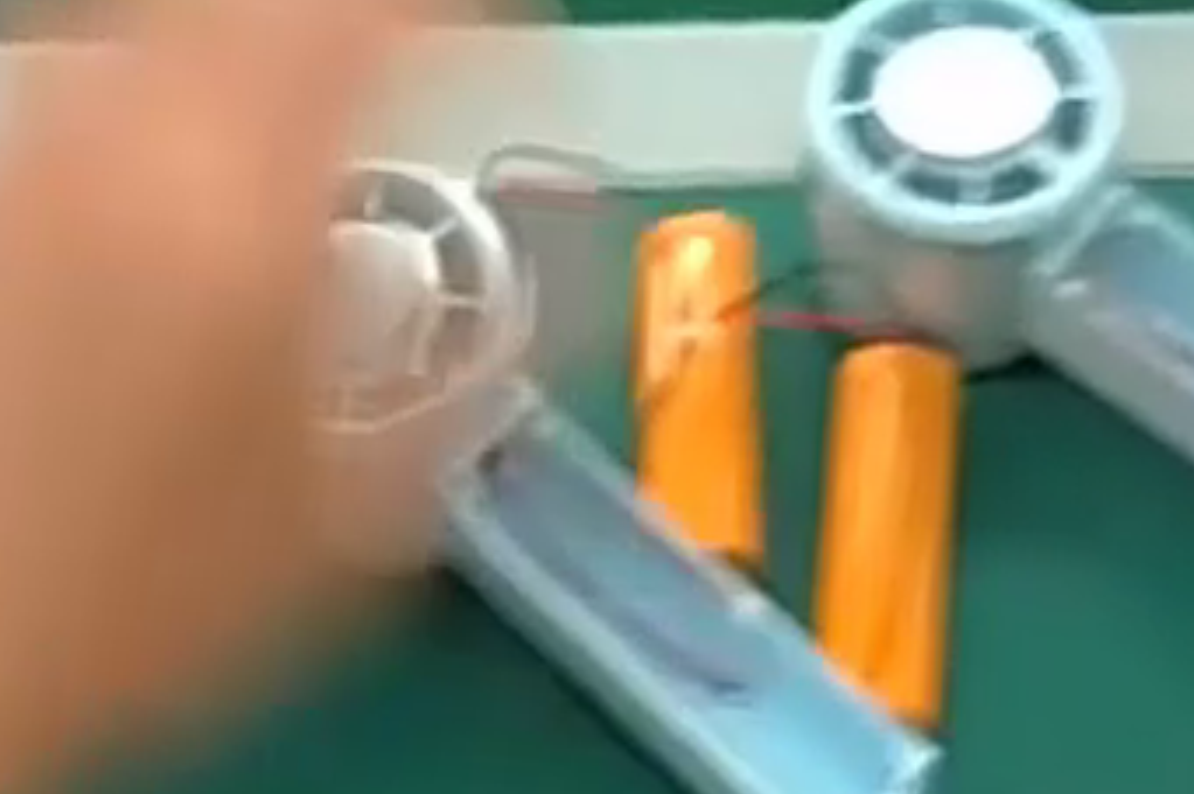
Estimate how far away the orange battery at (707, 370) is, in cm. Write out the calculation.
Opposite edges: (698, 209), (707, 554)
Physical size: about 6.5 cm
Size in pixels = sqrt((707 - 698)^2 + (554 - 209)^2) = 345 px
Focal length: about 2530 px
Distance = focal length * physical size / size in pixels = 2530 * 6.5 / 345 = 47.7 cm
